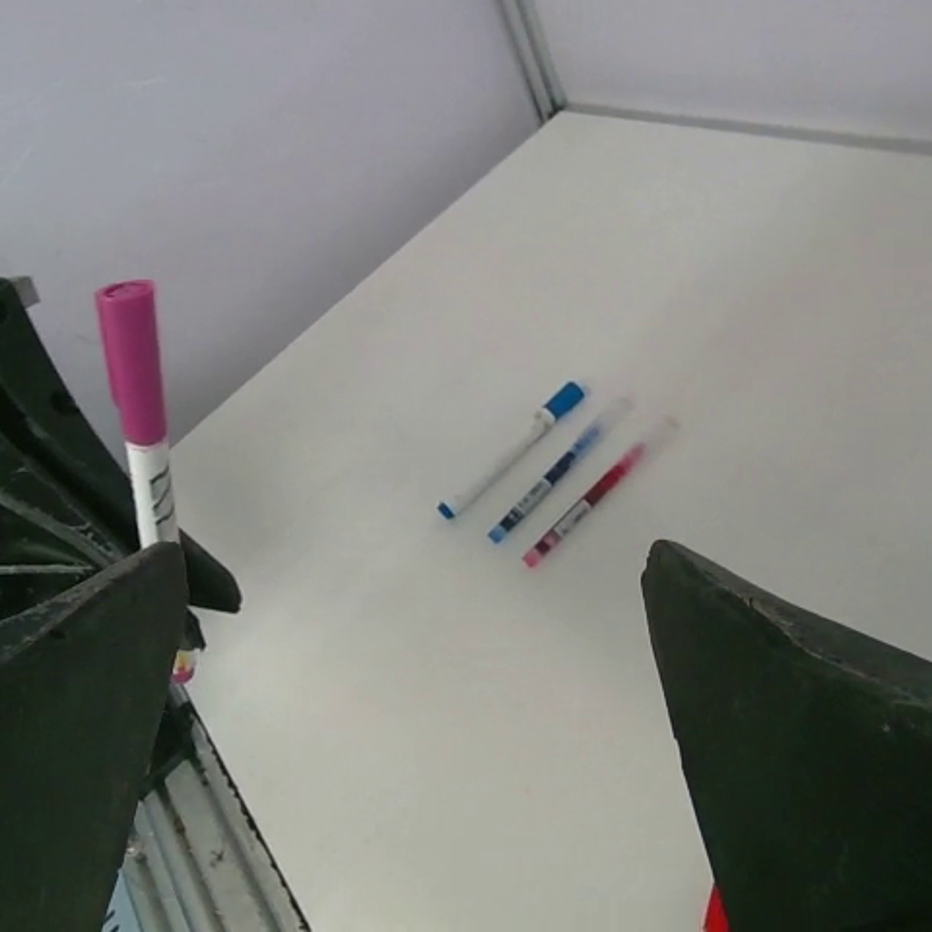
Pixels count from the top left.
| gripper advance to level with the magenta pen cap seen at (131, 360) (cm) | 4.6 |
| the magenta pen cap seen at (131, 360) lateral side | left |
